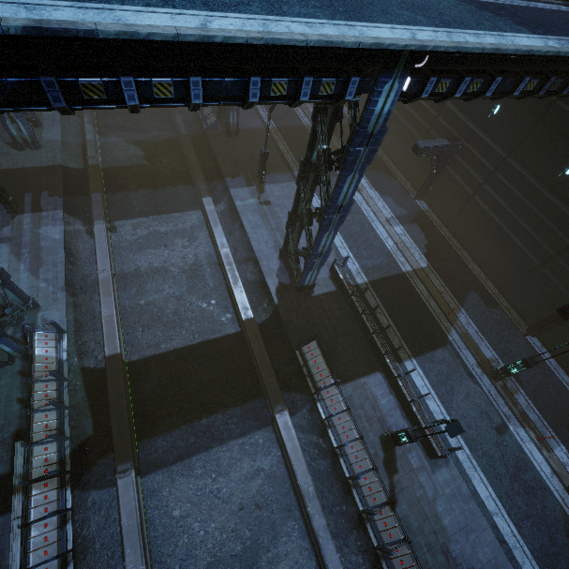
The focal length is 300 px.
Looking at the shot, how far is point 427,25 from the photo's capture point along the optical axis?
787cm

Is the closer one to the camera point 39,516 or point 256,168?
point 39,516

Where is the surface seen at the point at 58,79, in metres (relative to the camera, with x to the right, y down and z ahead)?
(-4.26, -3.87, 5.67)

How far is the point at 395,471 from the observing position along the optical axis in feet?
42.8

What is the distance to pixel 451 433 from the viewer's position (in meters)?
8.70

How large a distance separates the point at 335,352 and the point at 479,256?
43.2ft

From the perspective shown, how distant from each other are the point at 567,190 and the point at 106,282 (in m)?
24.6

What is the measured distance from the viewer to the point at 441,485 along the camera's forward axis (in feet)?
42.8

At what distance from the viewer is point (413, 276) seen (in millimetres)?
19360

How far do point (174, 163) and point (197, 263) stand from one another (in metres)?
9.73

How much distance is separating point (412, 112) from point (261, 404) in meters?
23.4

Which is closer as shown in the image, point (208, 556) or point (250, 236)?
point (208, 556)

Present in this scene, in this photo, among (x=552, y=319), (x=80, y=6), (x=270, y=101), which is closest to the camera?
(x=80, y=6)

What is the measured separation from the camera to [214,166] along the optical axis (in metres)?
22.7

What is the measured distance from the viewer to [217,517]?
39.5ft

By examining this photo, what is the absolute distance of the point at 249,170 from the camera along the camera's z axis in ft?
73.5

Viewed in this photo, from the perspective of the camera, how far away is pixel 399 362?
15.9 meters

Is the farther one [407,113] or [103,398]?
[407,113]

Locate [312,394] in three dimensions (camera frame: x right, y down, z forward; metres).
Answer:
(1.34, 5.22, 14.26)

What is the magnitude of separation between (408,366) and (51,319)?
703 inches

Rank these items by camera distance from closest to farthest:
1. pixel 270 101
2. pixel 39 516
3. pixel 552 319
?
pixel 270 101 < pixel 39 516 < pixel 552 319

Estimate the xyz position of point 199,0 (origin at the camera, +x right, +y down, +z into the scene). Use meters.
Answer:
(-1.76, -5.86, 6.21)

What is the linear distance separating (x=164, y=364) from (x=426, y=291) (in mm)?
15881
